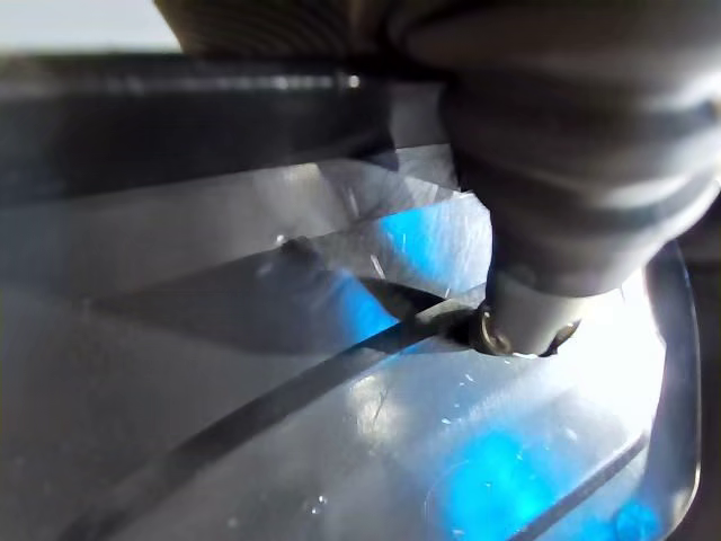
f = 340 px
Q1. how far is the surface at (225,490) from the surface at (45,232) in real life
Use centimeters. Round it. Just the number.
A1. 8

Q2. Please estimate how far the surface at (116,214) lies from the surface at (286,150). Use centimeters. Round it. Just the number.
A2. 5

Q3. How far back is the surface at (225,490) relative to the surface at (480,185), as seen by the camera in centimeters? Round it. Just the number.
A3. 2

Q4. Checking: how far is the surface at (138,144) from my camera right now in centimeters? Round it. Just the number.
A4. 7

